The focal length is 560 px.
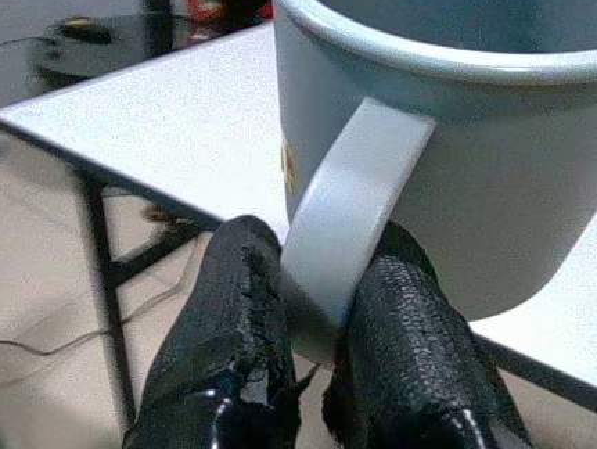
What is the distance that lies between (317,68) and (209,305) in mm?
44

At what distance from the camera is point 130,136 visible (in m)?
0.496

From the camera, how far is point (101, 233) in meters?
0.613

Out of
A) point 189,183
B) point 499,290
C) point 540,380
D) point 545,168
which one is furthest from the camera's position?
point 189,183

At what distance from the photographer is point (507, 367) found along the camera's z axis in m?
0.294

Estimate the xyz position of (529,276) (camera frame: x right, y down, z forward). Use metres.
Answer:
(0.051, 0.011, 0.128)

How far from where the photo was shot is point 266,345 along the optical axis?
0.062 metres

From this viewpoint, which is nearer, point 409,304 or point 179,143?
point 409,304

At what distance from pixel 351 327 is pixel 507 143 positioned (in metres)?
0.037

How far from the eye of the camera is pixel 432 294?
70 millimetres

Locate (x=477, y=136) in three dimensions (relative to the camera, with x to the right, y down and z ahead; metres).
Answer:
(0.026, -0.013, 0.084)

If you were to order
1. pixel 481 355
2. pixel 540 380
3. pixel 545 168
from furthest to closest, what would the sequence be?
pixel 540 380
pixel 545 168
pixel 481 355

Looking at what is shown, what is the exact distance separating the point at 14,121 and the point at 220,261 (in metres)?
0.507

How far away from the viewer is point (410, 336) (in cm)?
6.3

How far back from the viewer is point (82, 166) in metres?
0.465

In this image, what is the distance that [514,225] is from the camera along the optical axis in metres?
0.104

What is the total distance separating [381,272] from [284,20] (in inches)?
1.82

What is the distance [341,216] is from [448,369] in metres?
0.023

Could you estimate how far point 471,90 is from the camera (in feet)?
0.253

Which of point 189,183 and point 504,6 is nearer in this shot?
point 504,6

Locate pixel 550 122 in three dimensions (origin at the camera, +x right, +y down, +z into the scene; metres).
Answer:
(0.036, -0.015, 0.082)

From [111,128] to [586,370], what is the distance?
417 millimetres
